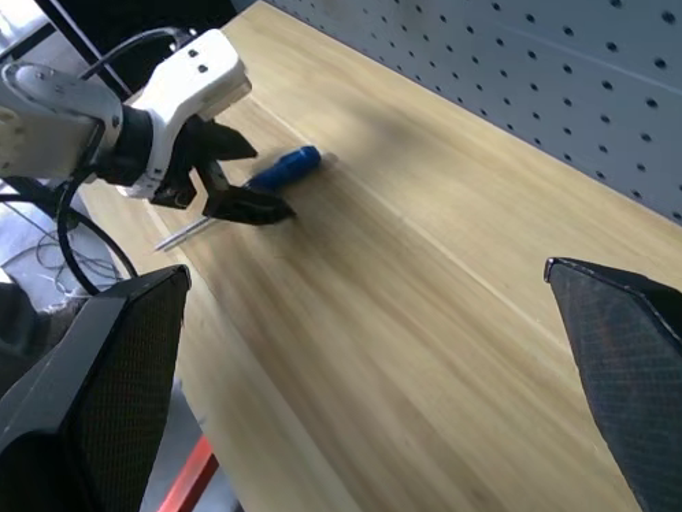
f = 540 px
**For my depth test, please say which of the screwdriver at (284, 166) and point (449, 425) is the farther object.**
the screwdriver at (284, 166)

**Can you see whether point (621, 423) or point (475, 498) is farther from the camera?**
point (475, 498)

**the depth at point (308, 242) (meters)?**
0.391 m

